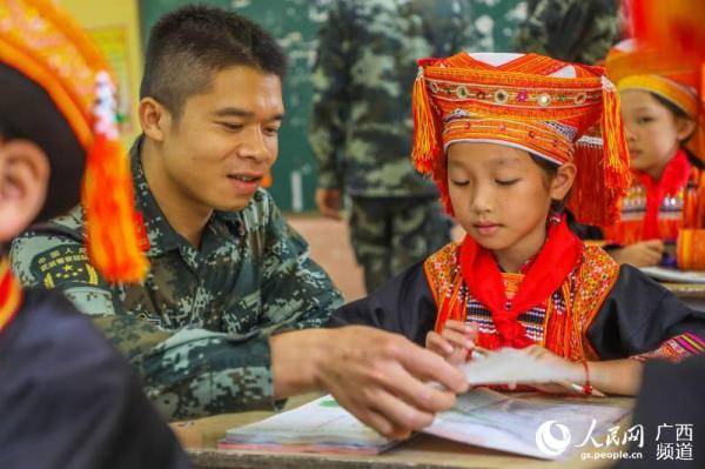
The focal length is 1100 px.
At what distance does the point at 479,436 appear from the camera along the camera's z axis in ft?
4.94

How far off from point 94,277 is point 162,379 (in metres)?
0.39

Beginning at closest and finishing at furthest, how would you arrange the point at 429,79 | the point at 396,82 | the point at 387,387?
1. the point at 387,387
2. the point at 429,79
3. the point at 396,82

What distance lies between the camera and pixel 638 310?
1.99 meters

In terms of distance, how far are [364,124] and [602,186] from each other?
229 cm

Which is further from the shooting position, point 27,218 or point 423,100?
point 423,100

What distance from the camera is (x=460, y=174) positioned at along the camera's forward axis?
82.7 inches

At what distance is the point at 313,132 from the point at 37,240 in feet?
8.74

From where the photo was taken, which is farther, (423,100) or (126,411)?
(423,100)

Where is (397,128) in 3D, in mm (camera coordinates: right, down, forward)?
(181, -424, 4391)

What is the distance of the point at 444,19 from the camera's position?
4.36 meters

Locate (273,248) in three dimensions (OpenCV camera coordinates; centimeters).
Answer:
(-18, 3, 244)

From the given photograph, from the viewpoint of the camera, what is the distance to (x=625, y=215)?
359 cm

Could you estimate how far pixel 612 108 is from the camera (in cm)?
207

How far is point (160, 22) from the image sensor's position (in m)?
2.44

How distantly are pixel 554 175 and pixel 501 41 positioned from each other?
3031 millimetres

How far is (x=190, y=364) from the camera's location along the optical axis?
63.1 inches

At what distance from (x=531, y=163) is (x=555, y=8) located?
2.20 meters

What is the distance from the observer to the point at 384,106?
4.37m

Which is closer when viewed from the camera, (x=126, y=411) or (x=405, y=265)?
(x=126, y=411)

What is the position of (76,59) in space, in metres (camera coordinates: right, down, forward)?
(-0.29, -0.19, 1.17)

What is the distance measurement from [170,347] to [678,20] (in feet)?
3.02

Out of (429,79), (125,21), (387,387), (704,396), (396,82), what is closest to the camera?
(704,396)
